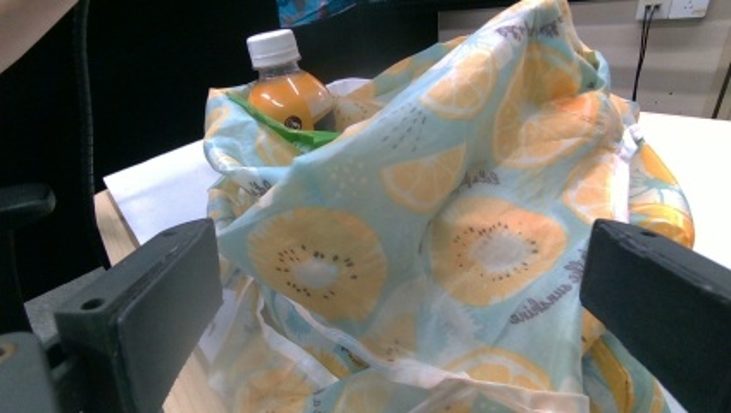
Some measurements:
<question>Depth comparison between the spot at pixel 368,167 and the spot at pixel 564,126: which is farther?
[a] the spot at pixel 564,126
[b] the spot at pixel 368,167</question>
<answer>[a]</answer>
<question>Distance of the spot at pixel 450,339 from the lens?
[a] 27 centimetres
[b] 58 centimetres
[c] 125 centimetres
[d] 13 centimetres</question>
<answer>[d]</answer>
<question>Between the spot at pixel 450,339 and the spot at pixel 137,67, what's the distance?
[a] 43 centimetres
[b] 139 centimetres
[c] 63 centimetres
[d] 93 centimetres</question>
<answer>[b]</answer>
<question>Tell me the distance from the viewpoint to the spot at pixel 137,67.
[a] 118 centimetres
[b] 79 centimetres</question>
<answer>[a]</answer>
